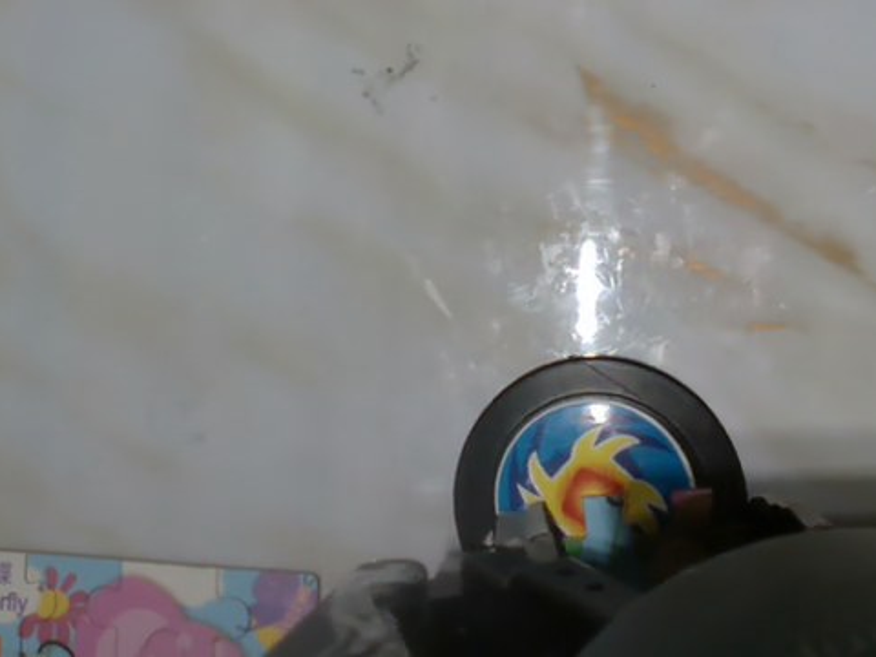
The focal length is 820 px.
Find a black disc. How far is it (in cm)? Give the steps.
Position in the image: (595, 427)
Edges: (461, 461), (722, 430)
Span in pixels = √((722 - 461)² + (461 - 430)²) = 263 px
Real span ≈ 6.5 cm
Distance = focal length × real span / span in pixels = 820 × 6.5 / 263 = 20.3 cm
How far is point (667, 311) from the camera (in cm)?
23.4
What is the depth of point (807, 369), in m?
0.229
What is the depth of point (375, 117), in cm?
24.9
